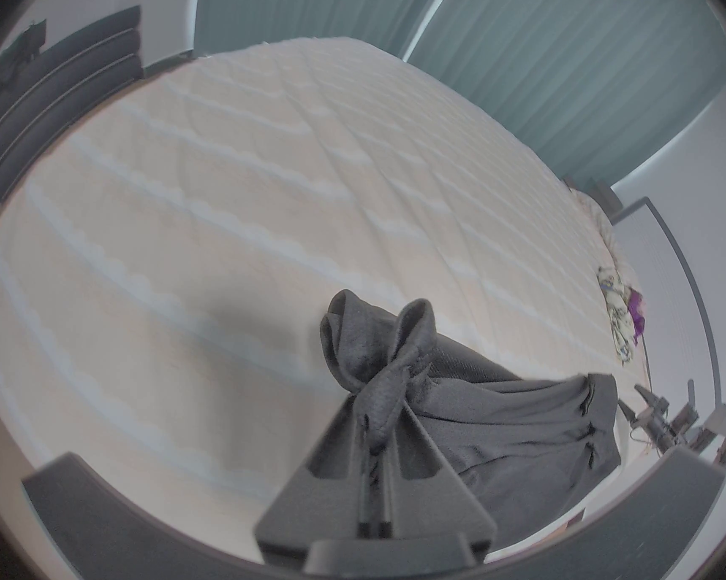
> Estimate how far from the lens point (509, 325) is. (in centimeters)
22.5 cm.
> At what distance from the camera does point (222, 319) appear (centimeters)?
12.7 cm.
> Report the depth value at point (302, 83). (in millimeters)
268 mm.
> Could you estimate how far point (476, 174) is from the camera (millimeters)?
352 mm.
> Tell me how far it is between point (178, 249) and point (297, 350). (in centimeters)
11.3 cm.
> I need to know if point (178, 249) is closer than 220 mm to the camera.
Yes.
